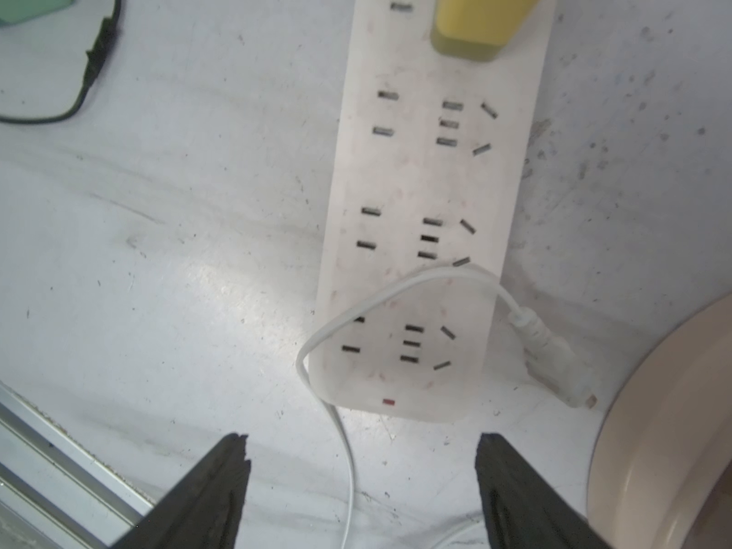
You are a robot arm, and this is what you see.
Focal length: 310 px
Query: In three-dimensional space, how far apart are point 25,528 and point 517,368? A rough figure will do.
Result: 29 cm
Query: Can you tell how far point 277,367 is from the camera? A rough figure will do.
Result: 16 cm
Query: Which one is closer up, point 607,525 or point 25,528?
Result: point 607,525
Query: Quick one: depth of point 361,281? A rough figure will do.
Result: 13 cm
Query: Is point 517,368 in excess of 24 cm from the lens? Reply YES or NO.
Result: NO
